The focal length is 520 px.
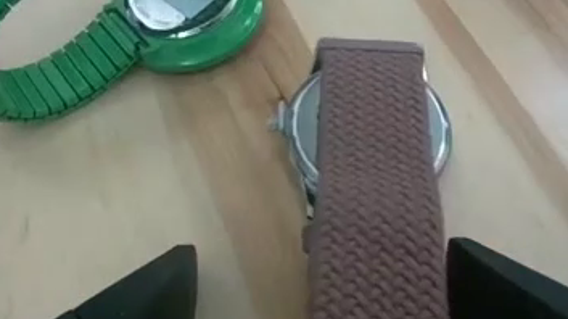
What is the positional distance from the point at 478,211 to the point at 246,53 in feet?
0.227

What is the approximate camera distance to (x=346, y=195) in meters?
0.093

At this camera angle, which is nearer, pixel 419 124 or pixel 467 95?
pixel 419 124

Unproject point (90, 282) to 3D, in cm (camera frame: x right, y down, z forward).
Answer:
(-4.0, 2.6, 10.7)

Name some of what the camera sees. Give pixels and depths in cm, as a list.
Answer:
- woven strap (370, 202): 9.2 cm

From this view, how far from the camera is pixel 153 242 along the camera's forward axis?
0.111 m

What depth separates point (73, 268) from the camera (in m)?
0.109

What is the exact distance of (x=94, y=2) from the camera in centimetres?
14.7

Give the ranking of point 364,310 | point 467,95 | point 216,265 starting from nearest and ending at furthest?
1. point 364,310
2. point 216,265
3. point 467,95

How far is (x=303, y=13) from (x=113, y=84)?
0.054 meters

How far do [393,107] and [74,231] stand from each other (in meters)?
0.073

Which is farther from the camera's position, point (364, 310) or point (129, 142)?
point (129, 142)

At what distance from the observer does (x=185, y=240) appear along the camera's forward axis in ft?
0.366

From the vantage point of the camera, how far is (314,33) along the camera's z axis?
0.462 feet

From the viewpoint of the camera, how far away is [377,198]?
0.302 feet

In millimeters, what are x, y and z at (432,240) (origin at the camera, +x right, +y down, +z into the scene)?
(25, 14, 87)

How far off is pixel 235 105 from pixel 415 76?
4.4 cm

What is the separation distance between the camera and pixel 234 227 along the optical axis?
113mm
